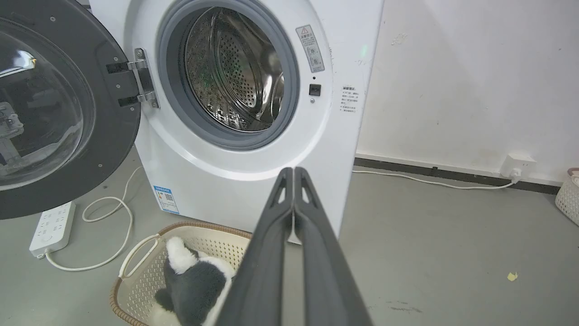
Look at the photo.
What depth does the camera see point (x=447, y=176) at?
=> Close to 95.7cm.
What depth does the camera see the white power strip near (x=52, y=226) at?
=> Close to 69.9cm.
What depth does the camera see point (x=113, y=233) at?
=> Close to 71.5cm.
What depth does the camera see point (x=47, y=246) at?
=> Close to 63.4cm.
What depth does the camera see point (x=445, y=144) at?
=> Close to 90.2cm.
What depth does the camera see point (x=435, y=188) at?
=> Close to 92.6cm.
